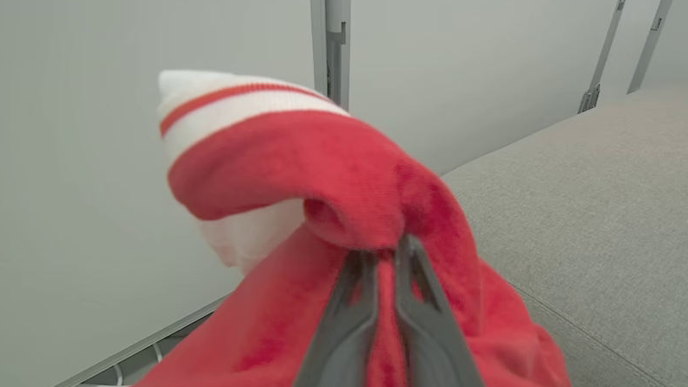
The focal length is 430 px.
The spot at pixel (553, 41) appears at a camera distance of 42.3 in.
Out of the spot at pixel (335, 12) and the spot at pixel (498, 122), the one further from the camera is the spot at pixel (498, 122).
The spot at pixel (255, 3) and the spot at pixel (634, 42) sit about 48.2 in from each other.
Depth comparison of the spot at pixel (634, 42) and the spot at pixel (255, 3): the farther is the spot at pixel (634, 42).
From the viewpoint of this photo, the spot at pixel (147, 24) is 20.4 in away.
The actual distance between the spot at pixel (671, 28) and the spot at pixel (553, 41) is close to 16.1 in.
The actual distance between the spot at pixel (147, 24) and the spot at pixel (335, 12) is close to 10.8 in.
